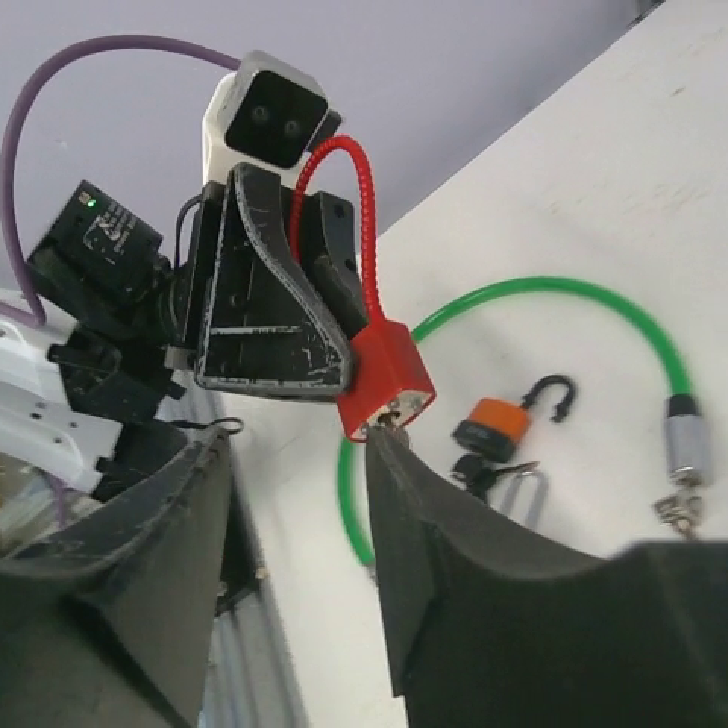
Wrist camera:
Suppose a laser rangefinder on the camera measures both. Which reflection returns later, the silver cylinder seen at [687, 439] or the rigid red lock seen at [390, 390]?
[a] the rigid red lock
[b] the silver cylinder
b
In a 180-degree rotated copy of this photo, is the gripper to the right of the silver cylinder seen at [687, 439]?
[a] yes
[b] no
a
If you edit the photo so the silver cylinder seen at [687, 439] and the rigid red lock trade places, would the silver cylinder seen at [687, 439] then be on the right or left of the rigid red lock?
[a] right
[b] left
b
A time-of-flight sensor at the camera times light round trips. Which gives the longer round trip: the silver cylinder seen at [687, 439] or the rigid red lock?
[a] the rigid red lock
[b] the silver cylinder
b
